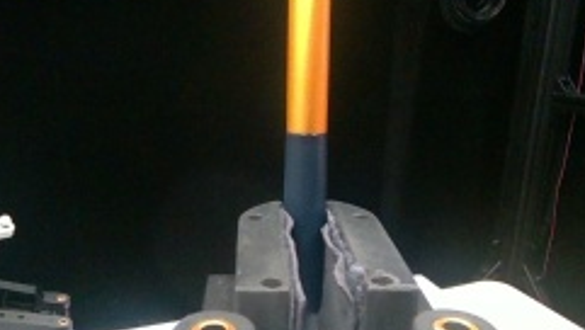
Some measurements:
How far does the surface at (557, 304) lie from the point of view of this shot, in feet?
4.9 feet
How far is the surface at (535, 292) from me, looking through this camera, in feet?
4.7 feet
Farther one, the surface at (576, 236) or the surface at (205, 258)?
the surface at (576, 236)
How far does the camera sit from the surface at (44, 219), in feet?
3.5 feet
Give me the depth of the surface at (15, 292). Measure in feet.
0.9 feet
Less than 2 feet between the lens and the surface at (571, 18)?
no
